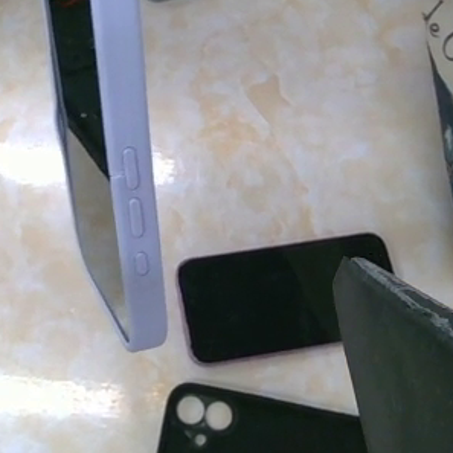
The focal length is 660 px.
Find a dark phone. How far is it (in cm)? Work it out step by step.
Location: (253, 292)
Opposite edges: (279, 245), (295, 348)
Size in the image = √((295 - 279)² + (348 - 245)²) = 104 px
Actual size ≈ 6.9 cm
Distance = focal length × actual size / size in the image = 660 × 6.9 / 104 = 43.8 cm
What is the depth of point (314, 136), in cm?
49.4
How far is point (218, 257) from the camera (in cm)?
44.7
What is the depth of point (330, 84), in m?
0.51
